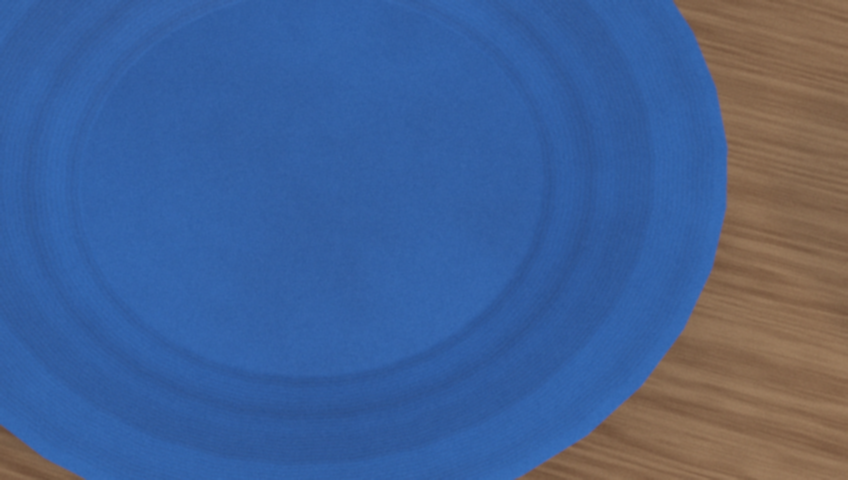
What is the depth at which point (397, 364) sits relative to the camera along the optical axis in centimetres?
34.9

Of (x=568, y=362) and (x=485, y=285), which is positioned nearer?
(x=568, y=362)

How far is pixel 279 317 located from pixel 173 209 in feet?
0.13

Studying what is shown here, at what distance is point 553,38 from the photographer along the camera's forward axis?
391mm

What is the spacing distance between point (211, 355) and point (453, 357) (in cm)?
5.5

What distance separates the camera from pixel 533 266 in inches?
14.25

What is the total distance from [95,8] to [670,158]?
15.1 centimetres

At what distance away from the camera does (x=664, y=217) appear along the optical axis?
1.171 ft

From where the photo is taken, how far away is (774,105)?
39.5 centimetres

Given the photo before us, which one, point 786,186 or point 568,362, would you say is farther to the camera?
point 786,186

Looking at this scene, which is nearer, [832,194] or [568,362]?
[568,362]

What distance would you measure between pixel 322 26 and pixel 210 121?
1.61 inches

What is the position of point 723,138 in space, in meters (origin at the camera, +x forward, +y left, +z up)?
(0.363, -0.071, 0.024)

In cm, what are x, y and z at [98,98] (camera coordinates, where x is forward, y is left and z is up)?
(38.4, 8.2, 3.6)

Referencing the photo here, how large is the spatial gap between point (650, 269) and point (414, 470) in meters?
0.07

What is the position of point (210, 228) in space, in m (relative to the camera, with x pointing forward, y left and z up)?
(0.366, 0.051, 0.003)

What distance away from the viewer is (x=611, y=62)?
0.38m

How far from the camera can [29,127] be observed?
0.37 metres

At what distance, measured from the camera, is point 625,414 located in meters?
0.35

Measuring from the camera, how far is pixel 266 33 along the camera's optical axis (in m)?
0.40

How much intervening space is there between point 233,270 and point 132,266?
0.02 meters
